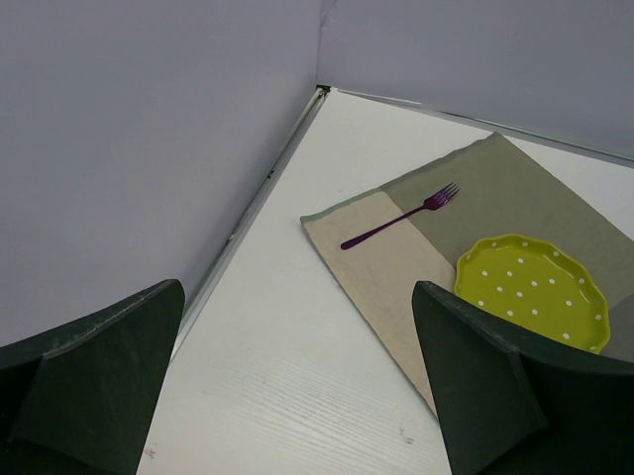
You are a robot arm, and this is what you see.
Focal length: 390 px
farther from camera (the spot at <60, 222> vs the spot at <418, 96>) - The spot at <418, 96>.
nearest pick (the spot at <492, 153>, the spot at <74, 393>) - The spot at <74, 393>.
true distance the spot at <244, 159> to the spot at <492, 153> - 42.5 cm.
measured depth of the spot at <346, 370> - 45.7 cm.
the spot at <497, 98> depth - 69.4 cm.
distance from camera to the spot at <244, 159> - 57.6 cm.
